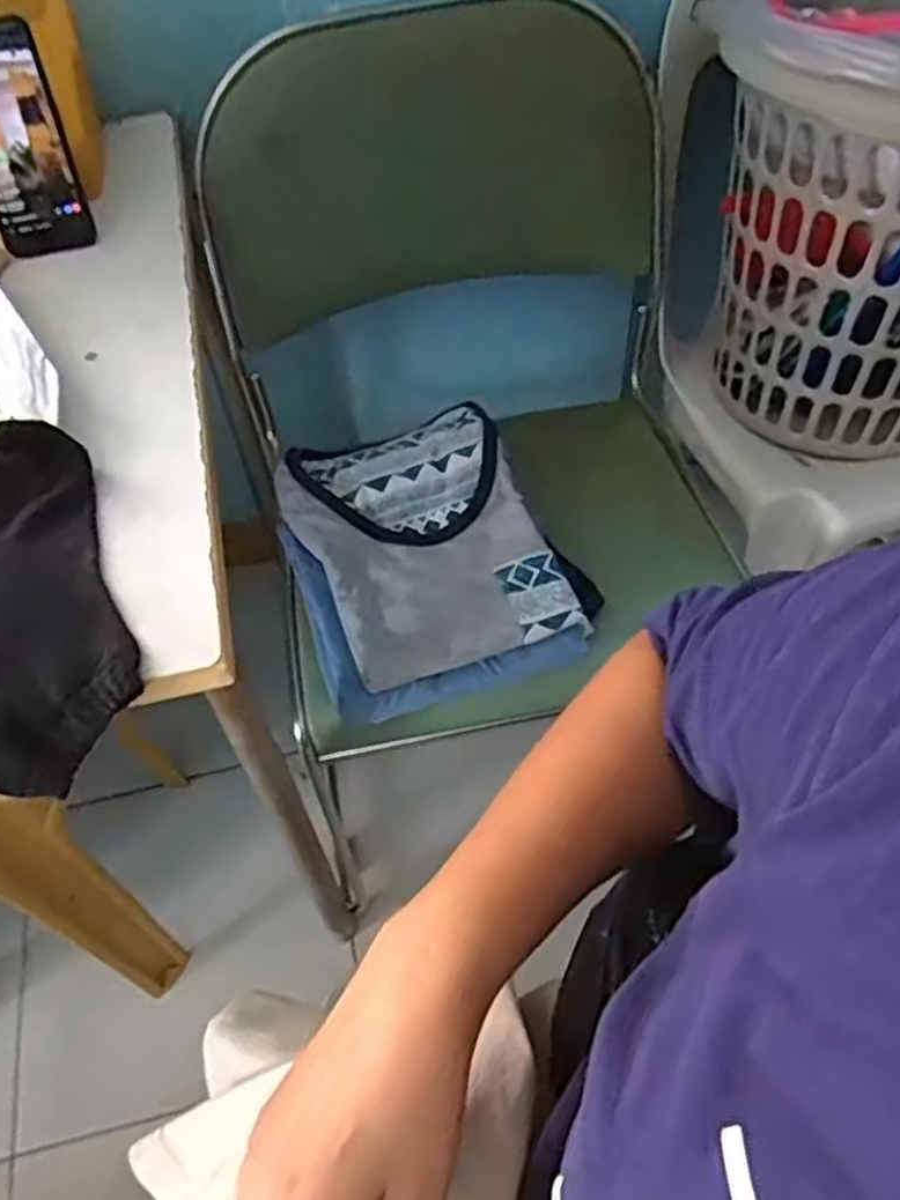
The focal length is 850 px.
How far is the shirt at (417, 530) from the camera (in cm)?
75.5
